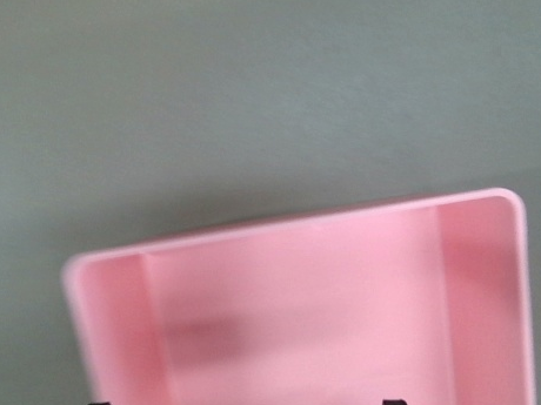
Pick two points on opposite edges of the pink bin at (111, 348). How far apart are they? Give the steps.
True size ~ 24.1 cm
Edges: (96, 400), (531, 337)
Apparent size = sqrt((531 - 96)**2 + (400 - 337)**2) = 440 px
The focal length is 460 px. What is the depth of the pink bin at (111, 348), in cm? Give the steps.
Distance from the camera = focal length * true size / apparent size = 460 * 24.1 / 440 = 25.2 cm
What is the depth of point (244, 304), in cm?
33.9
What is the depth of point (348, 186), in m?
0.325
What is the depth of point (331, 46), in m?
0.308
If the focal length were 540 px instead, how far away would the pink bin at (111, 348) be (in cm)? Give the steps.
Distance from the camera = focal length * true size / apparent size = 540 * 24.1 / 440 = 29.6 cm
